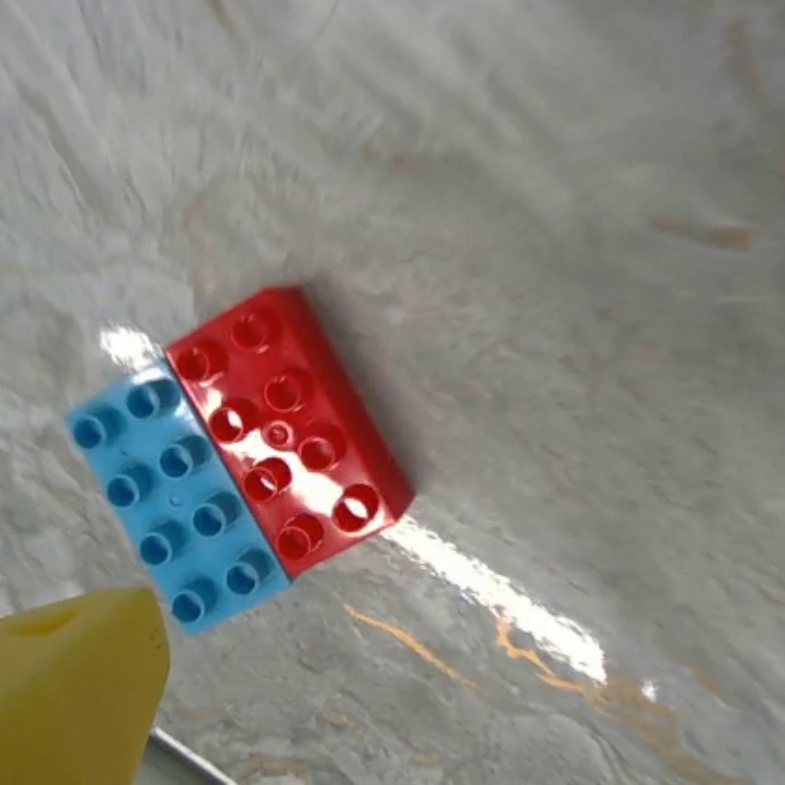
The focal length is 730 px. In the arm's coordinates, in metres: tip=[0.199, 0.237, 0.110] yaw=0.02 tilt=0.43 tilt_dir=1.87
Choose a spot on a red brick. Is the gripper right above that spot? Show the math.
Red brick: pixel (285, 432)
Going straight down, the gripper lands at: (532, 466)
Offset right in the picture: about -0.058 m
Offset up in the picture: about 0.012 m
Picture right, in the arm's axes = (cos(yaw), sin(yaw)) = (cos(0.02), sin(0.02)) = (1.000, 0.020)
Picture up, in the arm's axes = (-sin(yaw), cos(yaw)) = (-0.020, 1.000)
Move = offset right * picture right + offset up * picture up = -0.058 * (1.000, 0.020) + 0.012 * (-0.020, 1.000) = (-0.058, 0.011) m
Target = tip + move = (0.199, 0.237) + (-0.058, 0.011) = (0.141, 0.248) m
Distance to move = sqrt((-0.058)^2 + 0.011^2) = 0.059 m
Lined up (within 0.02 m)? 0.059 >= 0.02, so no
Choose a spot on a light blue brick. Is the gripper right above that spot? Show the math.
Light blue brick: pixel (173, 495)
Going straight down, the gripper lands at: (532, 466)
Offset right in the picture: about -0.086 m
Offset up in the picture: about -0.003 m
Picture right, in the arm's axes = (cos(yaw), sin(yaw)) = (cos(0.02), sin(0.02)) = (1.000, 0.020)
Picture up, in the arm's axes = (-sin(yaw), cos(yaw)) = (-0.020, 1.000)
Move = offset right * picture right + offset up * picture up = -0.086 * (1.000, 0.020) + (-0.003) * (-0.020, 1.000) = (-0.086, -0.005) m
Target = tip + move = (0.199, 0.237) + (-0.086, -0.005) = (0.113, 0.232) m
Distance to move = sqrt((-0.086)^2 + (-0.005)^2) = 0.086 m
Lined up (within 0.02 m)? 0.086 >= 0.02, so no
